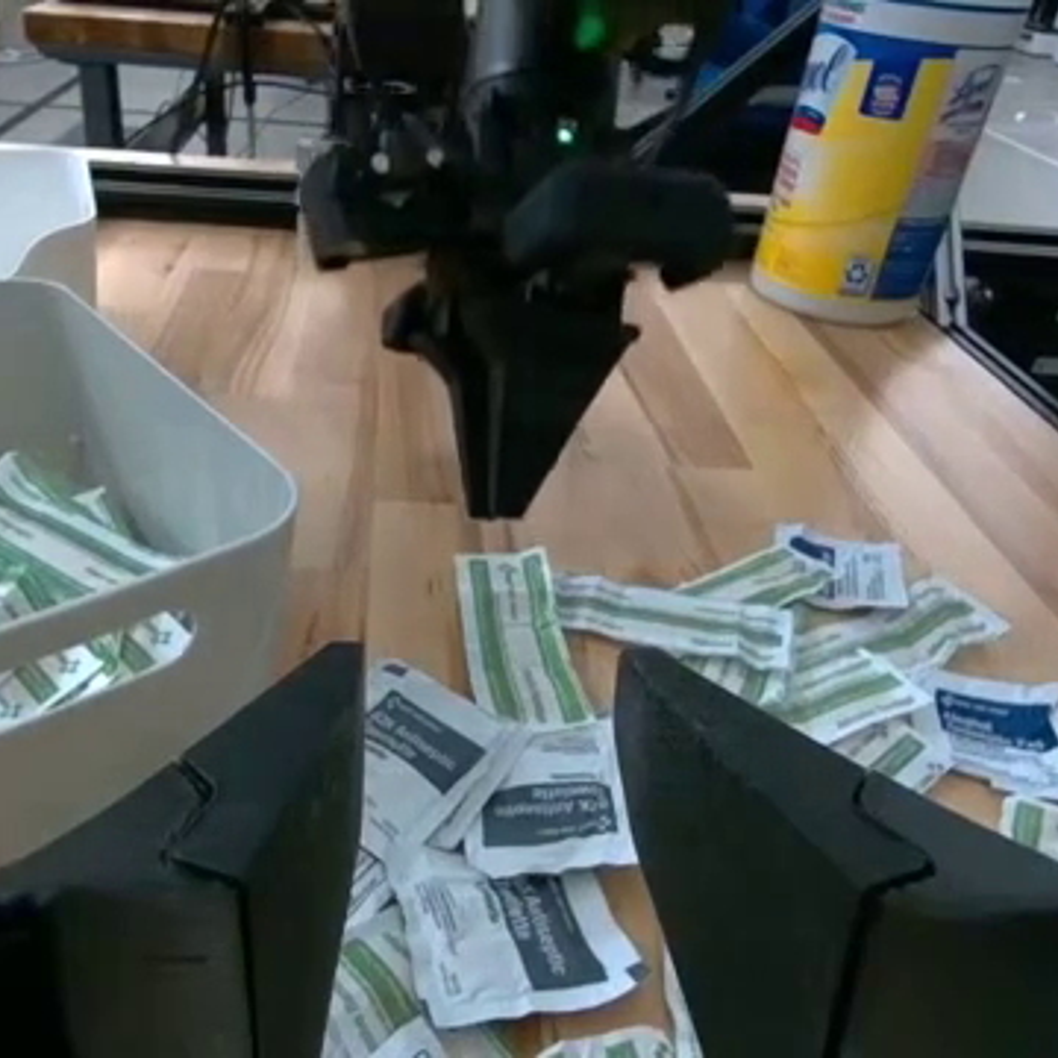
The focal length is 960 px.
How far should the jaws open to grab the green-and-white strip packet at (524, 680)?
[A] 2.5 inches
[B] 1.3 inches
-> [B]
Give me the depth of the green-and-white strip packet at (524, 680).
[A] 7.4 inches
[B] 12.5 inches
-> [B]
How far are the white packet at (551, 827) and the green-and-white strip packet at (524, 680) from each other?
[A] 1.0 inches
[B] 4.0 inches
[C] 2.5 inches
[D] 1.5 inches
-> [C]
